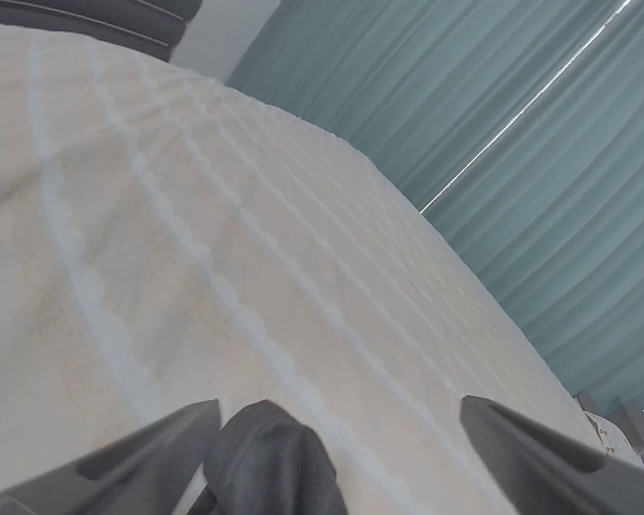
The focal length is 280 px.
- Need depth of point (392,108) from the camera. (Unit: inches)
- approximately 53.3 inches
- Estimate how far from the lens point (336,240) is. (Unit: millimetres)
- approximately 337 millimetres
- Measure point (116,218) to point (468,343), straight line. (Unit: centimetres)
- approximately 45.9 centimetres
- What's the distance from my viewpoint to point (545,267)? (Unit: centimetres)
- approximately 110.9 centimetres
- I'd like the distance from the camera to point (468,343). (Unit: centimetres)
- approximately 39.6 centimetres
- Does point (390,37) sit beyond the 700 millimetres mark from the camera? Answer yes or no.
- yes
